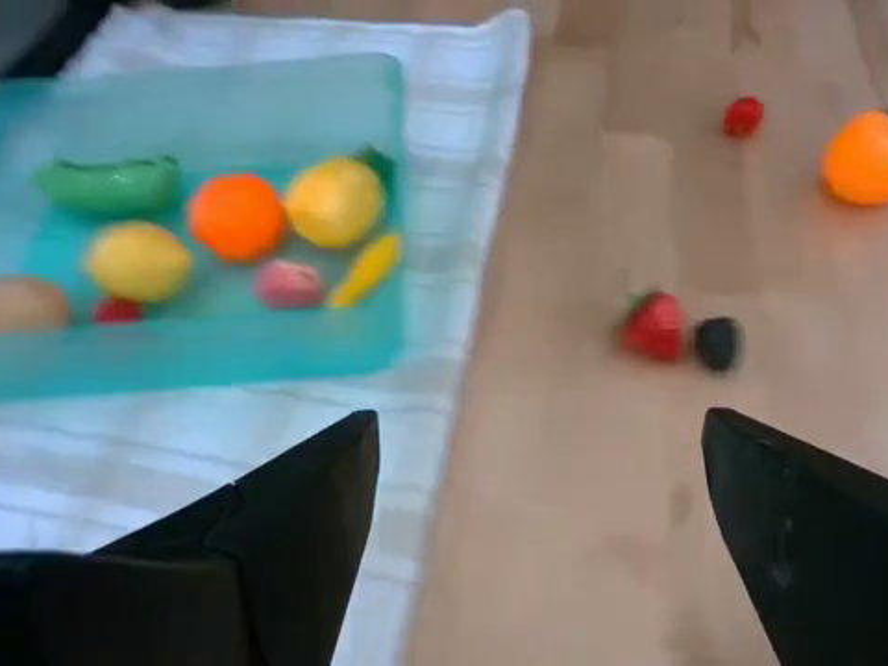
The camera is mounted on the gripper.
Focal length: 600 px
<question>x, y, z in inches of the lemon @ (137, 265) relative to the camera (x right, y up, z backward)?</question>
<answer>(-6.8, 1.5, -12.1)</answer>
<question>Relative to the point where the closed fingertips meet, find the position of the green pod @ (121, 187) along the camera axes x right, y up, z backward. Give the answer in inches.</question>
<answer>(-8.6, 4.3, -9.6)</answer>
